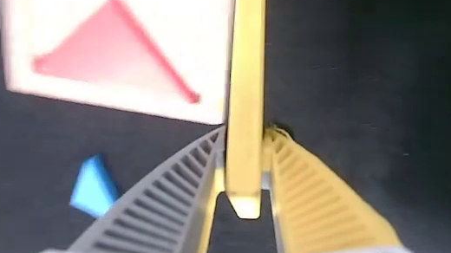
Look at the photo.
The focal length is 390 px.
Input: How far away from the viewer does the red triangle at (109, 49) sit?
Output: Looks like 0.222 meters.
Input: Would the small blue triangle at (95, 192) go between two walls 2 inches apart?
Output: yep
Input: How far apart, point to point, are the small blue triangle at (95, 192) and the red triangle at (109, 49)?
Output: 0.100 meters or so.
